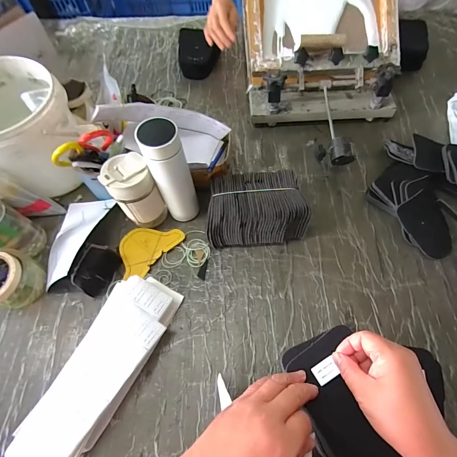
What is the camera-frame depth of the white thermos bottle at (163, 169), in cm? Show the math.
Opposite edges: (151, 117), (185, 222)
Actual size across the line of sight ≈ 20.2 cm
Size in the image = √((185 - 151)² + (222 - 117)²) = 110 px
Focal length ≈ 290 px
Distance from the camera = focal length × actual size / size in the image = 290 × 20.2 / 110 = 53.3 cm
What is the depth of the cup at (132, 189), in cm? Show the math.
Opposite edges: (111, 157), (162, 222)
Actual size across the line of sight ≈ 15.9 cm
Size in the image = √((162 - 111)² + (222 - 157)²) = 83 px
Distance from the camera = focal length × actual size / size in the image = 290 × 15.9 / 83 = 55.6 cm
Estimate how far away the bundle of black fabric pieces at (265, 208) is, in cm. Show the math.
Opposite edges: (207, 209), (310, 209)
Actual size across the line of sight ≈ 20.8 cm
Size in the image = 310 - 207 = 103 px
Distance from the camera = focal length × actual size / size in the image = 290 × 20.8 / 103 = 58.6 cm
